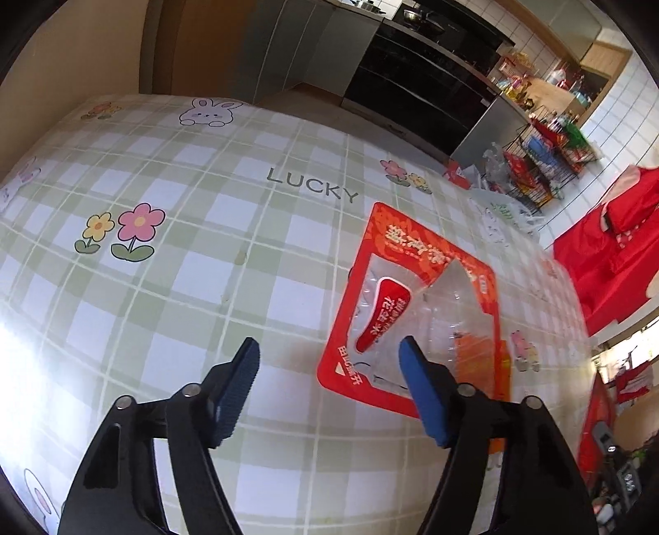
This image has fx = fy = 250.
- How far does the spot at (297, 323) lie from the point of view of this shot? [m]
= 0.162
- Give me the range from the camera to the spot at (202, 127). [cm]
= 23.1
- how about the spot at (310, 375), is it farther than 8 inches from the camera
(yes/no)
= No
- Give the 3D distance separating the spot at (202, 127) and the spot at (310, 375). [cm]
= 28.0
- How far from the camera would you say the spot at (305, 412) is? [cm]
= 13.3
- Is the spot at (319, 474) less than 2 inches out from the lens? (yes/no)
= No
